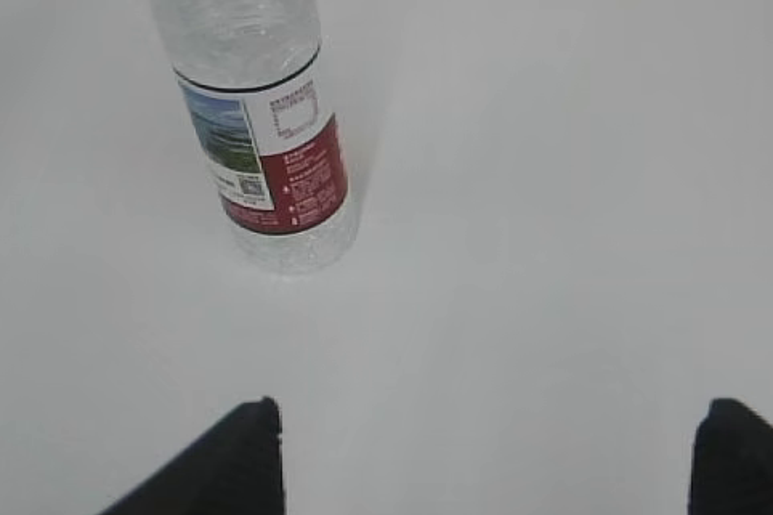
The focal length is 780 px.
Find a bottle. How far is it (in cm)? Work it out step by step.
Location: (236, 18)
Endpoints: (184, 98), (323, 70)
Size in the image = sqrt((323 - 184)^2 + (98 - 70)^2) = 142 px
Real size ≈ 5.7 cm
Distance = focal length * real size / size in the image = 780 * 5.7 / 142 = 31.3 cm
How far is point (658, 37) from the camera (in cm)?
53.9
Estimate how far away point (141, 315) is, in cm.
39.3
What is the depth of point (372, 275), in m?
0.413
